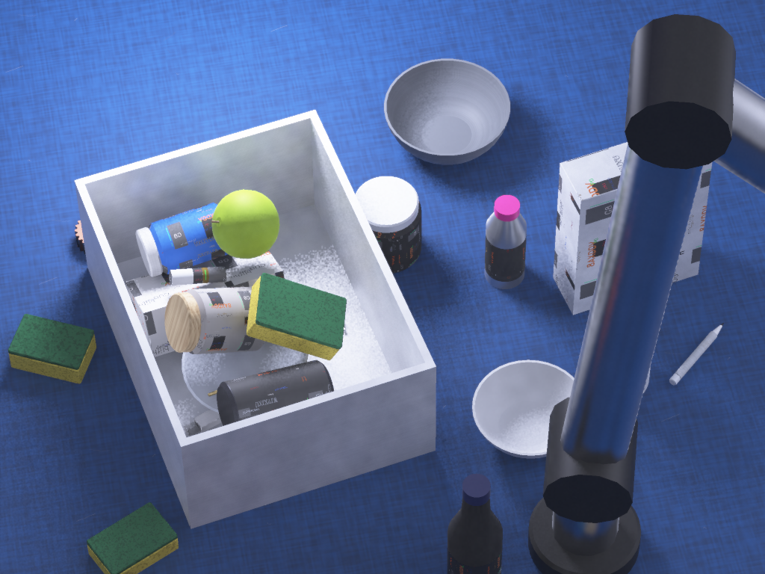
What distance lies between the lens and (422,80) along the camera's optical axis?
3710 millimetres

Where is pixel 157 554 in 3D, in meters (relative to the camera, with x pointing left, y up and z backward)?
(0.255, -0.303, -3.325)

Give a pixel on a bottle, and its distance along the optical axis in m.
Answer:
[505,244], 3.489 m

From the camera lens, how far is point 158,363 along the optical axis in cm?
349.6

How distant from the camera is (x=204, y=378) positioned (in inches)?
134.92

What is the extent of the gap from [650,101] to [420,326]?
0.933 m

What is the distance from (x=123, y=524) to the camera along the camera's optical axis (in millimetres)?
3334

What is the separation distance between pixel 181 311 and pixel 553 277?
484 millimetres

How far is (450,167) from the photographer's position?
12.053ft

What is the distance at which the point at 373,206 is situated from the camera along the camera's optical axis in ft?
11.534

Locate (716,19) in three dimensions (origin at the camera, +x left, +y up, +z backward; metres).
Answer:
(-0.433, 0.347, -3.815)

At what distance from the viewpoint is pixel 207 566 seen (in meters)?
3.333

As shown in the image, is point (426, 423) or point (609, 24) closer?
point (426, 423)

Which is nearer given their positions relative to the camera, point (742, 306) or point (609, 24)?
point (742, 306)

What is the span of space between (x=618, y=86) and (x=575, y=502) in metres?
0.756

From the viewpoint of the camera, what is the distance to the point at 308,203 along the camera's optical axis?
11.915ft

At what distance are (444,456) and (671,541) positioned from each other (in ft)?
0.929
